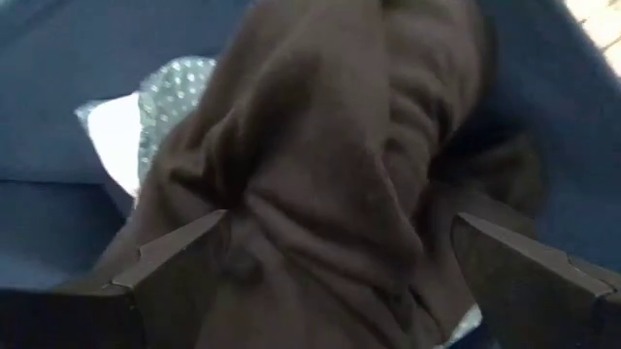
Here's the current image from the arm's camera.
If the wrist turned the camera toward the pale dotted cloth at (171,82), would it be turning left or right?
left
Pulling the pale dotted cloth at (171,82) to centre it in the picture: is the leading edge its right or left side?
right
